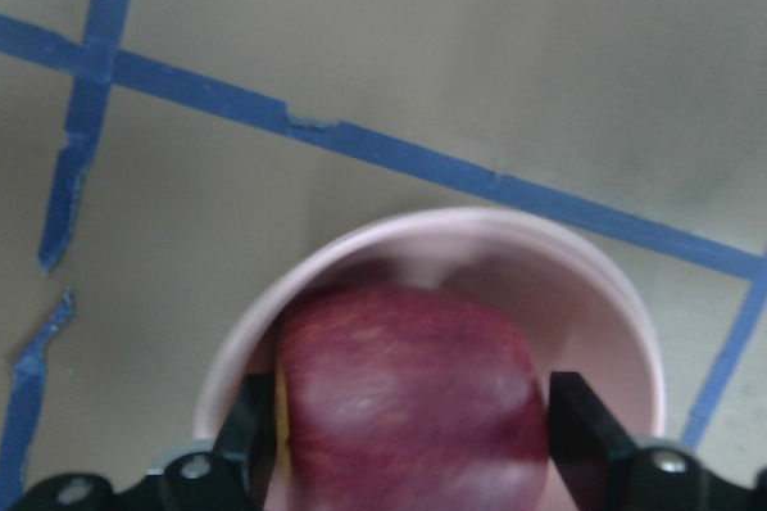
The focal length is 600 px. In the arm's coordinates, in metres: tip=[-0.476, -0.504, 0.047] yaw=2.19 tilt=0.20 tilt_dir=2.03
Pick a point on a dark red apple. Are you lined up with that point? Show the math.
Dark red apple: pixel (417, 434)
Where the gripper would land: (410, 404)
Gap right in the image ≈ -0.002 m
Gap up in the image ≈ 0.002 m
Image right, in the arm's axes = (cos(yaw), sin(yaw)) = (cos(2.19), sin(2.19)) = (-0.580, 0.814)
Image up, in the arm's axes = (-sin(yaw), cos(yaw)) = (-0.814, -0.580)
Move = gap right · image right + gap up · image up = -0.002 · (-0.580, 0.814) + 0.002 · (-0.814, -0.580) = (0.000, -0.003) m
Target = tip + move = (-0.476, -0.504) + (0.000, -0.003) = (-0.476, -0.507) m
Distance to move = √(0.000² + (-0.003)²) = 0.003 m
Lined up (within 0.02 m)? 0.003 < 0.02, so yes
